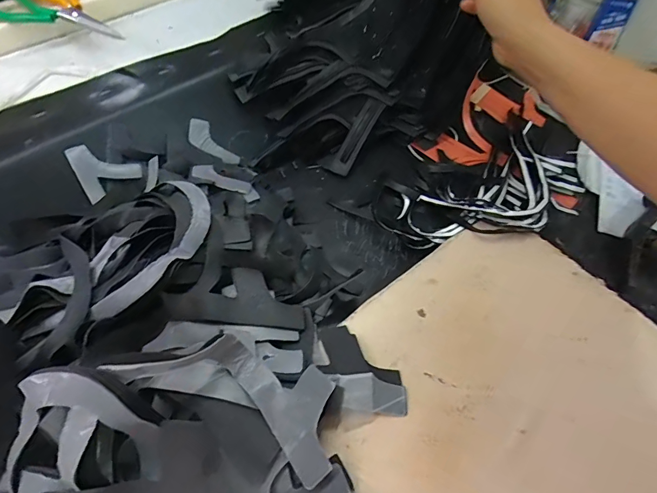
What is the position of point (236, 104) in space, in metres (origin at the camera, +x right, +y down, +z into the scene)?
(-0.113, -0.175, 0.497)

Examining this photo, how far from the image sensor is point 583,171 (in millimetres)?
517

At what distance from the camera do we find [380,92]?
0.517 metres

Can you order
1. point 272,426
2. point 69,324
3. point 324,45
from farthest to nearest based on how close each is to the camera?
point 324,45
point 69,324
point 272,426

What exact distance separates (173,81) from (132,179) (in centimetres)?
13.6

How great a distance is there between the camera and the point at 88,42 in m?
0.525

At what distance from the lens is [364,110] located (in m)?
0.512

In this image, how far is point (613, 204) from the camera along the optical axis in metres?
0.490

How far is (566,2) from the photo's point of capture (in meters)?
0.596

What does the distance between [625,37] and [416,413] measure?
628 mm

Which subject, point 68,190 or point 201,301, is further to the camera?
point 68,190

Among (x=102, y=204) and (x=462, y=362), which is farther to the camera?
(x=102, y=204)

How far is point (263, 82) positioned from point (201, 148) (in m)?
0.117

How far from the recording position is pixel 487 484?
0.296m

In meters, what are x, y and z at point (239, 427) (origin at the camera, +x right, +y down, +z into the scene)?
(-0.064, 0.130, 0.290)

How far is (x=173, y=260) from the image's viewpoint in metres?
0.340

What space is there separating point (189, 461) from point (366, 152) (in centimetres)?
38.4

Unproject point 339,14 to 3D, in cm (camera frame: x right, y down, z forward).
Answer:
(1.3, -29.5, 51.3)

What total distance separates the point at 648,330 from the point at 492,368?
156 mm

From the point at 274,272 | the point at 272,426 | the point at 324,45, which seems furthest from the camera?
the point at 324,45

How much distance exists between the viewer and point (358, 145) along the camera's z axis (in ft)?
1.675

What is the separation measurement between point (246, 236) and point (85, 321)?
0.152 m

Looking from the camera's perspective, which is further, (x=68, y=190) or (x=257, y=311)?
(x=68, y=190)
